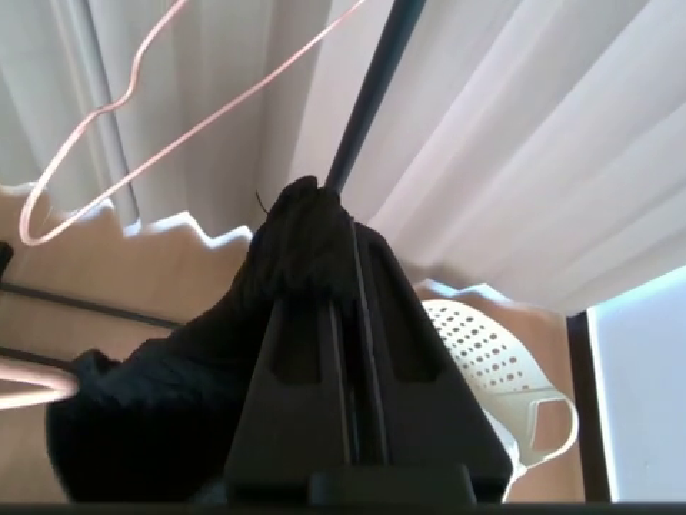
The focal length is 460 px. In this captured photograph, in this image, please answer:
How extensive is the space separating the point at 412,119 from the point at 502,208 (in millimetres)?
336

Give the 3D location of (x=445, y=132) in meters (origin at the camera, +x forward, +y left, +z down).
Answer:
(0.903, -0.192, -0.238)

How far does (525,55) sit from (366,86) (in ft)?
1.661

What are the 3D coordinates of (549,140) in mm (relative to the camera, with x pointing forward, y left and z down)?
(879, -375, -213)

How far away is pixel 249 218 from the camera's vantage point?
1.324 meters

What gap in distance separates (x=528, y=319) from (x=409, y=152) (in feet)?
2.773

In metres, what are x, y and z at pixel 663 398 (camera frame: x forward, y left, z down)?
(1.186, -0.775, 0.342)

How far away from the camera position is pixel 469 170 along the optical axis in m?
0.990

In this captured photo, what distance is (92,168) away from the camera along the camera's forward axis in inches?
45.13

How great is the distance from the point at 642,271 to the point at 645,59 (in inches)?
27.89

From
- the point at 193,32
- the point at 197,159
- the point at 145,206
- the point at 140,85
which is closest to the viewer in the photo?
the point at 193,32

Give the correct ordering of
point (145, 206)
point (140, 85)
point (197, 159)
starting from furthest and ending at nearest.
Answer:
point (145, 206) > point (197, 159) > point (140, 85)

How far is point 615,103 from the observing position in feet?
2.591

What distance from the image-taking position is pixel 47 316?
1.141 meters

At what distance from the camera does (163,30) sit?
0.774 meters

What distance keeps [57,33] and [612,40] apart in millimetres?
906

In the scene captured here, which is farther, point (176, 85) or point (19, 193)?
point (19, 193)

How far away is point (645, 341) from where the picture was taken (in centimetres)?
127.5

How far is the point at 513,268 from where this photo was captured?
132.1cm

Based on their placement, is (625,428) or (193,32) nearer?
(193,32)

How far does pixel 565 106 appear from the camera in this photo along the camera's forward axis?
801 millimetres

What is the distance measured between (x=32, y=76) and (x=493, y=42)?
850mm
